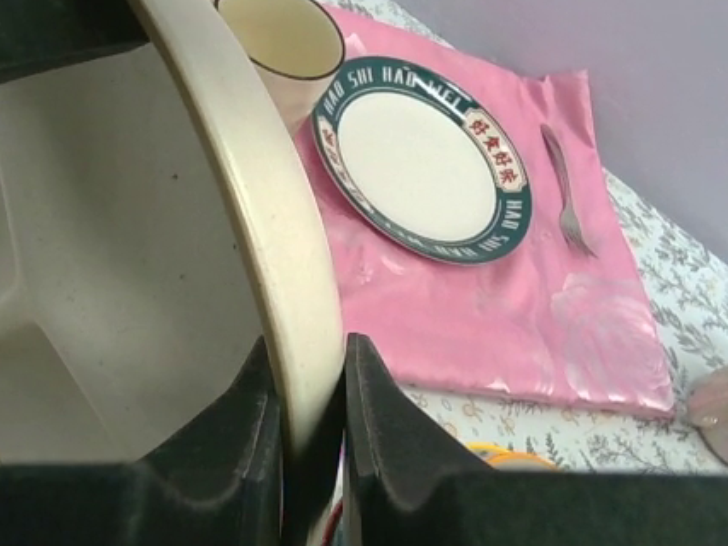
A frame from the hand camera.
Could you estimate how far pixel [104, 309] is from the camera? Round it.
0.19 metres.
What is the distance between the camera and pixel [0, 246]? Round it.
0.21 metres.
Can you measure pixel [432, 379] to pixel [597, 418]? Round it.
0.16 metres.
